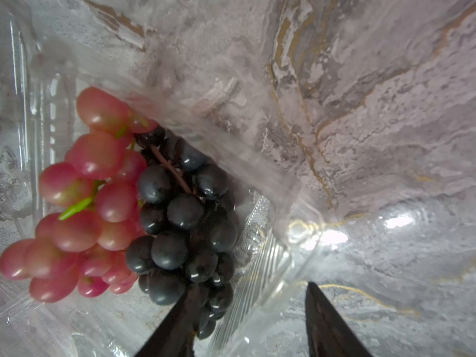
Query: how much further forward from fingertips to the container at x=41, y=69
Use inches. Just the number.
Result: 4.4
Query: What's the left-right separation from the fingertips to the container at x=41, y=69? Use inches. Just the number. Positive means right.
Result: -6.4
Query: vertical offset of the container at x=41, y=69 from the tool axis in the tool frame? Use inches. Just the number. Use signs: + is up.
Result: 3.5
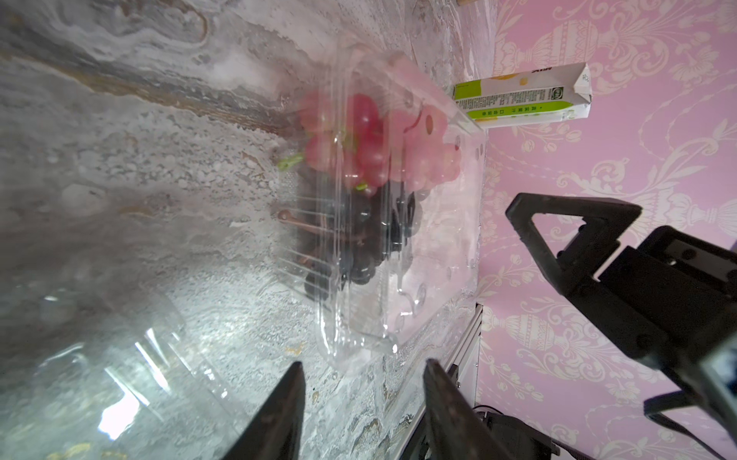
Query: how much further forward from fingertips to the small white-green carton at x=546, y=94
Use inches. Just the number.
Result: 9.8
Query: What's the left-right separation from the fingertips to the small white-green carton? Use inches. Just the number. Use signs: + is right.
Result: 7.8
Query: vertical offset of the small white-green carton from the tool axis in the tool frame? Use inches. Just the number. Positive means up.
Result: 3.2
